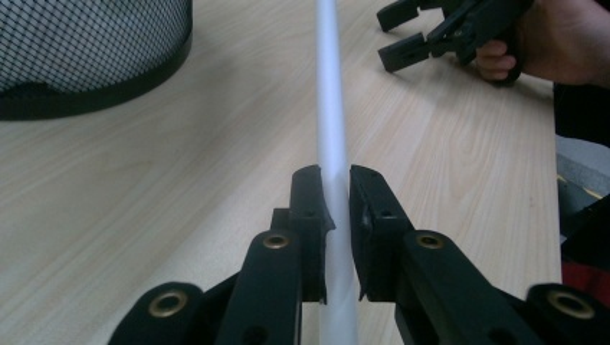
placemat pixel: not in this picture
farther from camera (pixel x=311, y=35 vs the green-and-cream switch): no green-and-cream switch in this image
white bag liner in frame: 0
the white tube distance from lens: 5.3 inches
